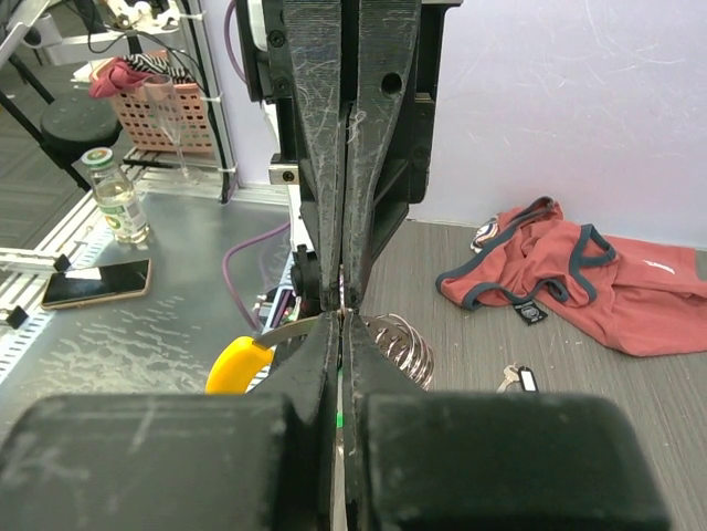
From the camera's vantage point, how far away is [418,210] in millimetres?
891

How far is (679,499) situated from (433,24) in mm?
594

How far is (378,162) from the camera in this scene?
15.5 cm

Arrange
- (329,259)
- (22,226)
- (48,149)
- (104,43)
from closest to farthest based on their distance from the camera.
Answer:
(329,259) < (104,43) < (48,149) < (22,226)

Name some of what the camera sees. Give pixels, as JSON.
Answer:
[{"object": "silvery coil", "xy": [400, 349]}]

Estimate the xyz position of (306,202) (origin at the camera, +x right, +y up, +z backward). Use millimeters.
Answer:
(-19, 31, -202)

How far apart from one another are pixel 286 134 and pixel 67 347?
0.600 m

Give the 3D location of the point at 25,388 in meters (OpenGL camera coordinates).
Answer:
(-0.442, -0.162, -0.589)

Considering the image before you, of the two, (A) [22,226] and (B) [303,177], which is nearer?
(B) [303,177]

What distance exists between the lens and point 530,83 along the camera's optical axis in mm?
683

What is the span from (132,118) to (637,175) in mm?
1013

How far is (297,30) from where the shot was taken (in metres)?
0.154

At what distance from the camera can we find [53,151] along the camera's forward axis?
1394mm

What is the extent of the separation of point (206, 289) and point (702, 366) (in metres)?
0.754

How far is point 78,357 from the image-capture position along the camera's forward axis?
62.4cm

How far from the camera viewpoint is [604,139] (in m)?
0.724

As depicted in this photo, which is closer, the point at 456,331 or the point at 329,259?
the point at 329,259

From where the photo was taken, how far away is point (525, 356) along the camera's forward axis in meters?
0.626
